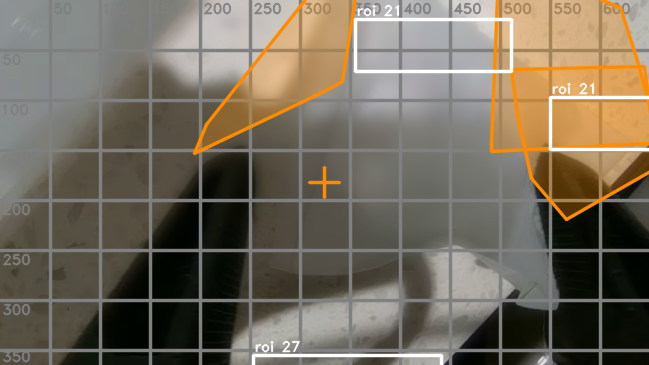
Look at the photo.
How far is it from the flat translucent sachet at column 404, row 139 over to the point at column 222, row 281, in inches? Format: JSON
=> {"value_in": 2.6}
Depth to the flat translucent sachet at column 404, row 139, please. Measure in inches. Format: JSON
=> {"value_in": 5.9}
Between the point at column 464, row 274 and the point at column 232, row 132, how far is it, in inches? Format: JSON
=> {"value_in": 3.3}
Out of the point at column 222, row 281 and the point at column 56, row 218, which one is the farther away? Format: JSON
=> {"value": "point at column 56, row 218"}
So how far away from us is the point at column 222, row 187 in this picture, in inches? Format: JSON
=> {"value_in": 4.5}
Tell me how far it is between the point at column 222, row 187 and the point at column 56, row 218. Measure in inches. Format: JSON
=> {"value_in": 1.6}
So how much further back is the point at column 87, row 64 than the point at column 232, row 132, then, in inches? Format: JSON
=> {"value_in": 3.6}
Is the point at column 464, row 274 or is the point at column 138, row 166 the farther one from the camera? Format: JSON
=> {"value": "point at column 464, row 274"}
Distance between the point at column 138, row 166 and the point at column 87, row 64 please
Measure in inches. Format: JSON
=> {"value_in": 4.5}
